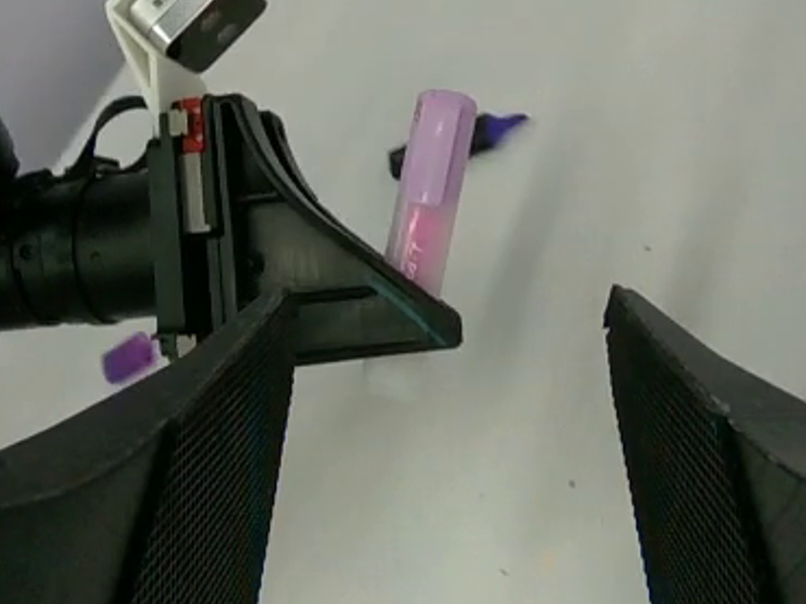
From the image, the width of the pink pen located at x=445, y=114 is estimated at 2.3 centimeters.
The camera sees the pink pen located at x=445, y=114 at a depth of 32.4 centimeters.
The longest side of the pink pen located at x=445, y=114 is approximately 7.1 centimeters.
